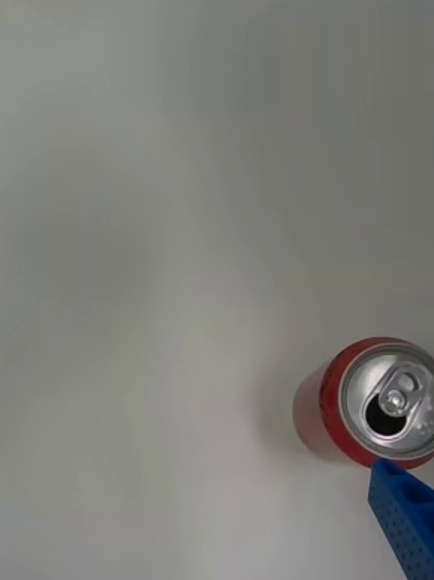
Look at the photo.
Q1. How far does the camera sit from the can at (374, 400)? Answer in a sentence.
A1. The image puts the can at (374, 400) at a depth of 286 mm.

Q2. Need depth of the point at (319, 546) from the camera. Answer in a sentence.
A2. The point at (319, 546) has a depth from the camera of 381 mm.

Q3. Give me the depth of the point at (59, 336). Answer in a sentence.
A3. Judging by eye, the point at (59, 336) is 414 mm from the camera.

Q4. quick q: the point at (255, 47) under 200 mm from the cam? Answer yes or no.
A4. no

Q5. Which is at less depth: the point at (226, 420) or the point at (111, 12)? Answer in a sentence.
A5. Of the point at (226, 420) and the point at (111, 12), the one in front from the camera's view is the point at (226, 420).

